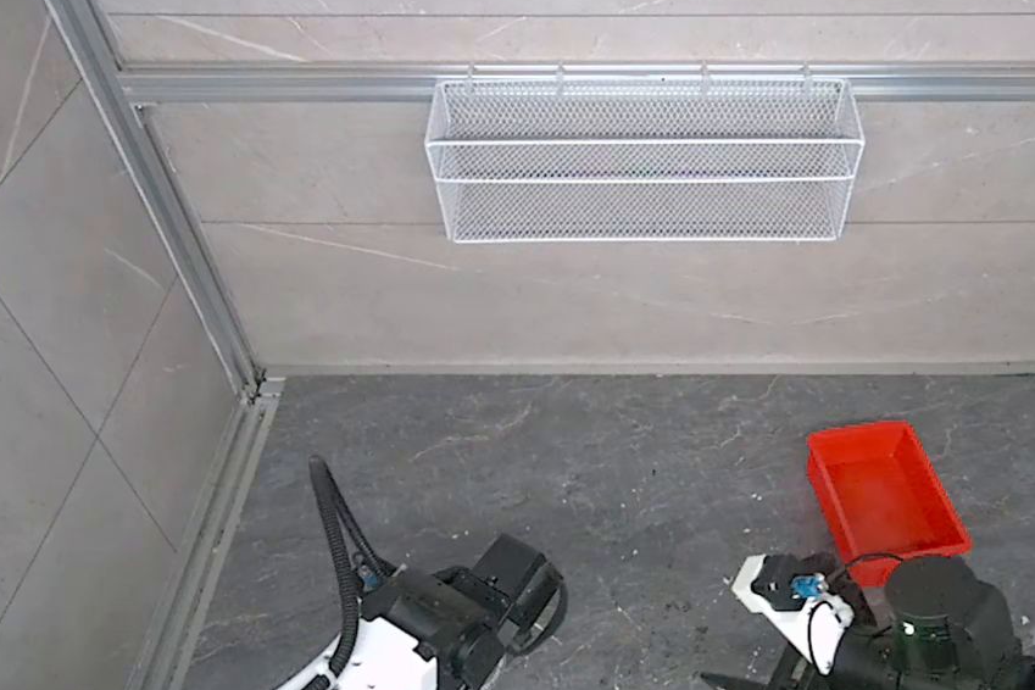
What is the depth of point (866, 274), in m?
1.15
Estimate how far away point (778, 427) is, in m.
1.18
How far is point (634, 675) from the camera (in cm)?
95.0
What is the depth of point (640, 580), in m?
1.02
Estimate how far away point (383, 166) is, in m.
1.03
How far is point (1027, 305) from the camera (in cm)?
119.4
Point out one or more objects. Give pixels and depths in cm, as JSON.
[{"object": "white wire mesh basket", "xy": [752, 162], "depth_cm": 91.2}]
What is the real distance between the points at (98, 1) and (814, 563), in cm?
88.1
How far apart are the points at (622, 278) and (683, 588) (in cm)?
41.2
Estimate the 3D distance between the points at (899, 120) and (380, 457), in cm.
74.2
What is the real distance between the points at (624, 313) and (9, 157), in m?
0.69
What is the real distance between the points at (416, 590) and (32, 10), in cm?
70.8
